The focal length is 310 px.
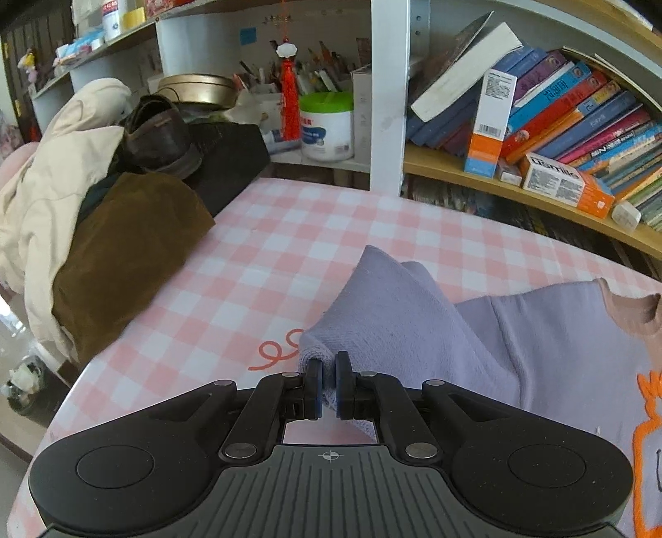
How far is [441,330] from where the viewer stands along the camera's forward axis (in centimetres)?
19.2

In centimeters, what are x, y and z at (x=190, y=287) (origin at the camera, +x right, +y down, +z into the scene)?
(-13.9, 0.2, 28.1)

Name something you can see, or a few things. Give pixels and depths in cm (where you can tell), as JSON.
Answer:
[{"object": "brown cloth", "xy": [124, 257], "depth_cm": 24.4}, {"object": "shoe", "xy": [161, 137], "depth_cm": 28.8}, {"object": "lilac sweatshirt", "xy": [538, 352], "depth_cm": 21.1}, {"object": "cream jacket", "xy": [50, 199]}]

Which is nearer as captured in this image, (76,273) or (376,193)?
(76,273)

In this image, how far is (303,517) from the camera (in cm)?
4.2

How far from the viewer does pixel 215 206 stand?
35.7 centimetres

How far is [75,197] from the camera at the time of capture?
264mm

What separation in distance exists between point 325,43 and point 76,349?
2.136 ft

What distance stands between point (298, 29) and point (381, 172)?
42.7 centimetres

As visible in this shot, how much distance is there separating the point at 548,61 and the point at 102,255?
55.8 centimetres

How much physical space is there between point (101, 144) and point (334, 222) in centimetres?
34.7

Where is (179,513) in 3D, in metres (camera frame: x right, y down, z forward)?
(-0.026, 0.039, 0.038)

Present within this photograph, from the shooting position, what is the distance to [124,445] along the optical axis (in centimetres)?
5.3

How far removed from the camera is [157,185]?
0.273m

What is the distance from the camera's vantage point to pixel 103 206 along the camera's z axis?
27.3 cm

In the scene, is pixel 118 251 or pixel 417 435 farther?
pixel 118 251

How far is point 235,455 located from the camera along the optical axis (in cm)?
5.7

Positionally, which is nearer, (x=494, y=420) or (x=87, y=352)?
(x=494, y=420)
